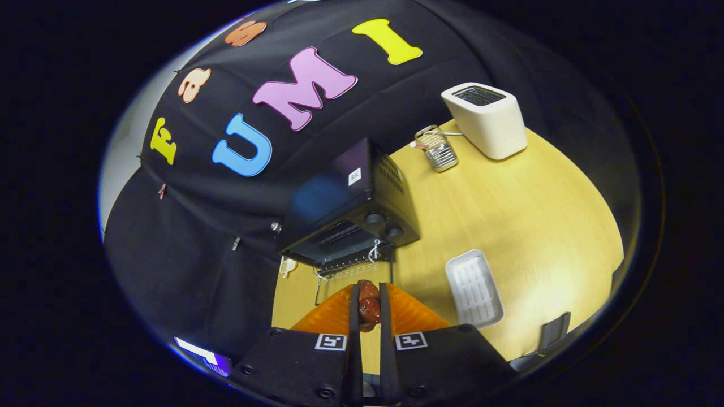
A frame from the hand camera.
> Measure how far the pale yellow wooden tabletop at (x=509, y=215) and the surface at (x=284, y=243) are from each other.
A) 347 millimetres
B) 487 millimetres
C) 247 millimetres
B) 487 millimetres
> Let me check the distance from the shallow white rectangular ridged tray at (x=474, y=288) to the cream-white two-slot pop-up toaster at (x=487, y=118).
A) 347 millimetres
B) 192 millimetres
C) 625 millimetres
D) 1127 millimetres
A) 347 millimetres
> closer to camera: the cream-white two-slot pop-up toaster at (x=487, y=118) or the surface at (x=284, y=243)?
A) the cream-white two-slot pop-up toaster at (x=487, y=118)
B) the surface at (x=284, y=243)
A) the cream-white two-slot pop-up toaster at (x=487, y=118)
> I want to know how far the pale yellow wooden tabletop at (x=509, y=215) is from the camera.
A) 809 millimetres
B) 474 millimetres
C) 1380 millimetres
D) 278 millimetres
D) 278 millimetres
